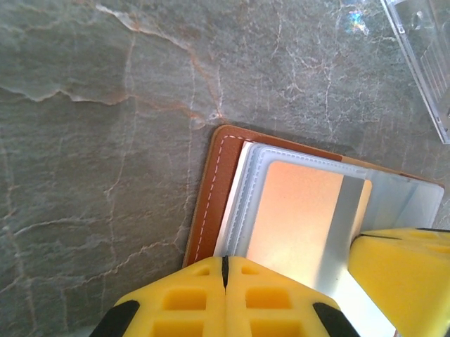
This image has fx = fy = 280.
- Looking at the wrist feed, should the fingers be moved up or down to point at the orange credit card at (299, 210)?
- up
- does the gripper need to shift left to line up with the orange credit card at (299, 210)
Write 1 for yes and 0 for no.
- 0
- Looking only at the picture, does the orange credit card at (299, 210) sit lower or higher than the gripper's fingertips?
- higher
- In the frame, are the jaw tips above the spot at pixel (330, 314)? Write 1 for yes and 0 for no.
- 1
